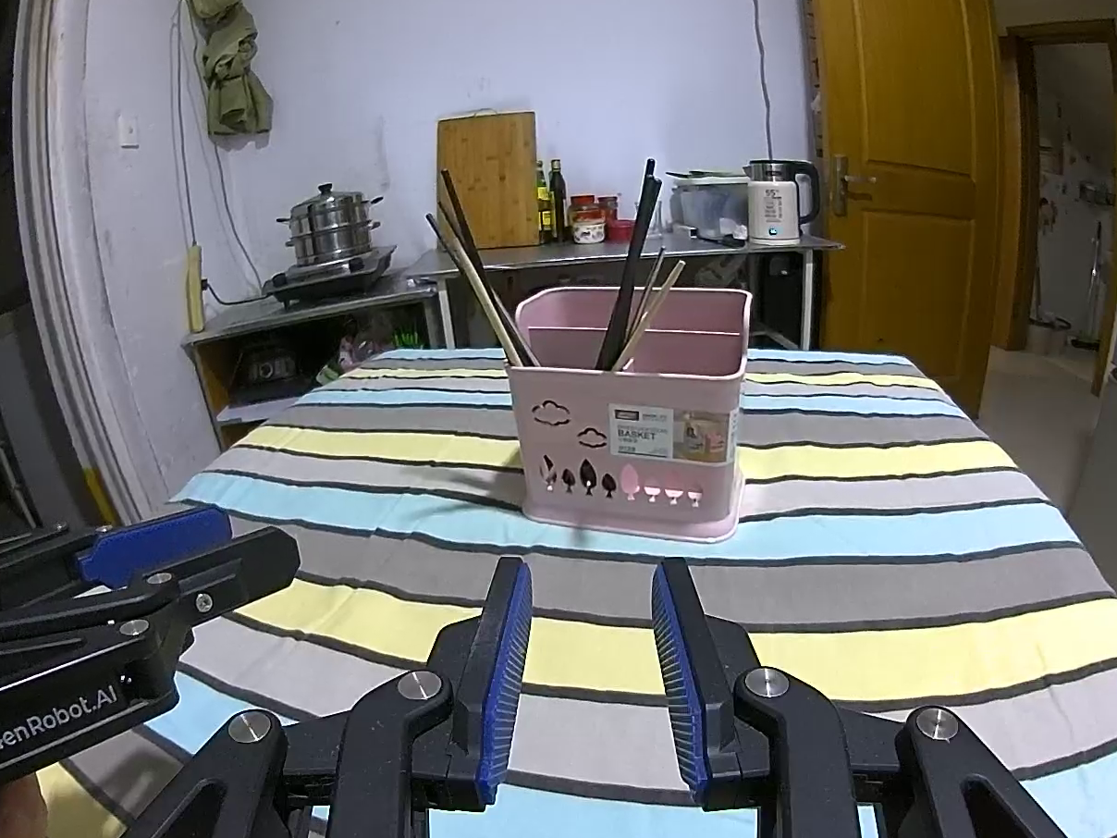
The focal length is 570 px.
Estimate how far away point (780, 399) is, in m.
0.521
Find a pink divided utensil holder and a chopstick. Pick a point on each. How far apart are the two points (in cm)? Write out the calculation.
Pink divided utensil holder: pixel (634, 449), depth: about 33.9 cm
Chopstick: pixel (629, 349), depth: about 31.6 cm
Offset in the image plane: about 5.7 cm
Depth offset = 33.9 - 31.6 = 2.3 cm
Distance = sqrt(offset in the image plane^2 + depth offset^2) = sqrt(5.7^2 + 2.3^2) = 6.1 cm
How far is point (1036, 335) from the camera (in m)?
2.620
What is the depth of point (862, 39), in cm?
126.6
